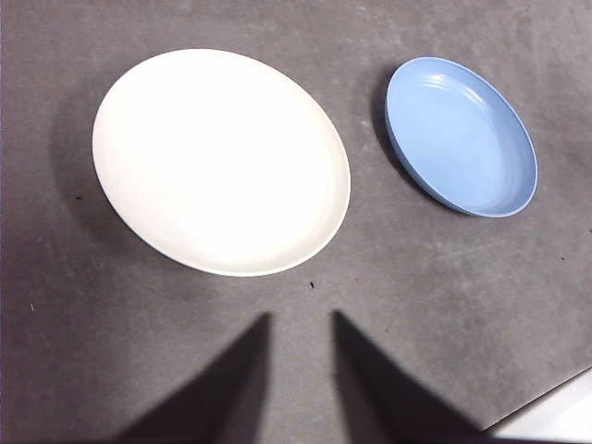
(1) How wide must the gripper open to fit around the white plate located at (220, 162)?
(A) 877 millimeters (B) 419 millimeters (C) 1836 millimeters (D) 200 millimeters
Solution: (D)
(2) Would you say the blue plate located at (459, 138) or the white plate located at (220, 162) is farther from the camera?
(A) the blue plate (B) the white plate
Solution: (A)
